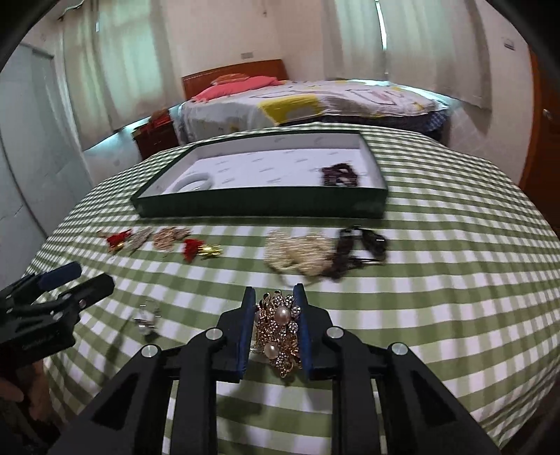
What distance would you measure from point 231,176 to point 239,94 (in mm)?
1854

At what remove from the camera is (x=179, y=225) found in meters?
0.25

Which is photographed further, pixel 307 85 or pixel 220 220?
pixel 307 85

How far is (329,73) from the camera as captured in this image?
5.416 ft

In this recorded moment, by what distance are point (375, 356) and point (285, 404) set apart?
6.5 centimetres

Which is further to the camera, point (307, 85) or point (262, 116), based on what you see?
point (307, 85)

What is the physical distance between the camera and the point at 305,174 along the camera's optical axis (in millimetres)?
288

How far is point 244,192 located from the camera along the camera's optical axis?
21.1 cm

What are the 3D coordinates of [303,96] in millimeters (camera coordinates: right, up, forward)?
(103, 486, 601)

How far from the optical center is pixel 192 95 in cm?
195.7

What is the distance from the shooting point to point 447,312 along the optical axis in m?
0.11

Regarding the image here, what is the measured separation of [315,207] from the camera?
0.21 metres

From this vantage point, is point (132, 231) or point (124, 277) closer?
point (124, 277)

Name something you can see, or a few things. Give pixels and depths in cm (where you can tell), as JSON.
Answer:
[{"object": "dark beaded cord", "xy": [359, 247]}, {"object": "small pearl earring", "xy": [142, 318], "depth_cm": 15.2}, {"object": "dark red bead bracelet", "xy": [341, 175]}, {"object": "green-and-white checked tabletop", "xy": [437, 315], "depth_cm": 11.4}, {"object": "white bangle", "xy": [194, 182]}]

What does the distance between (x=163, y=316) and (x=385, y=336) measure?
0.551 ft

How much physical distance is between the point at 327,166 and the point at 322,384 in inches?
11.00

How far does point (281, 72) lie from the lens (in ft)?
7.43

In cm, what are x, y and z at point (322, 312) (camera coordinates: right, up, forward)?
(2.2, -3.2, 9.0)
